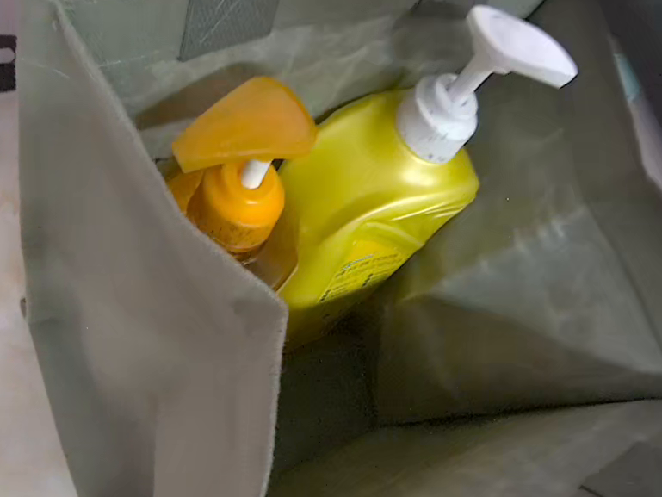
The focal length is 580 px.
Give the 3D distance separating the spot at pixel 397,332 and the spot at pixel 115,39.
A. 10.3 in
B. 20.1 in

A. 10.3 in

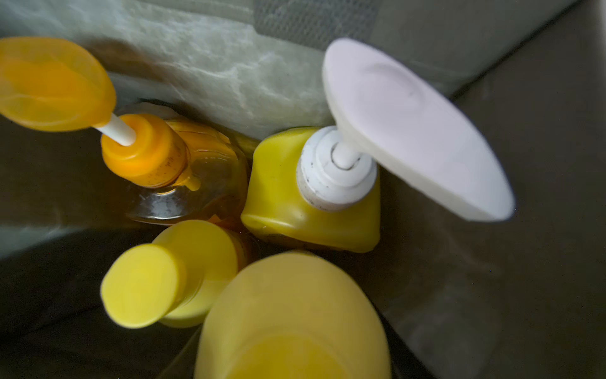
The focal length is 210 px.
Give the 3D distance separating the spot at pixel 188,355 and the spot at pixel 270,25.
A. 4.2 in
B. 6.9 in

A. 4.2 in

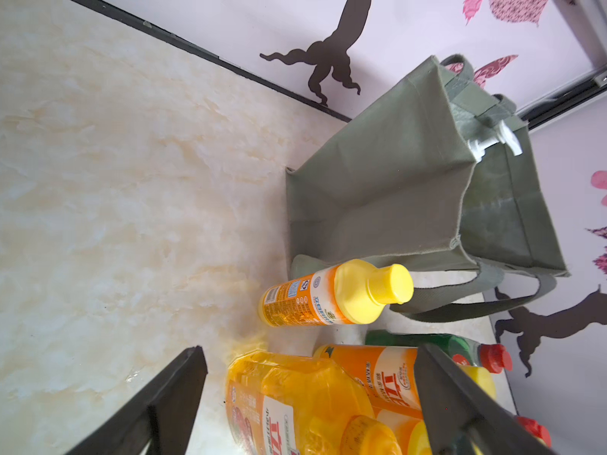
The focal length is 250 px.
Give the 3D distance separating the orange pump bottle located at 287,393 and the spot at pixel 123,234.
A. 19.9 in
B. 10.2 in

B. 10.2 in

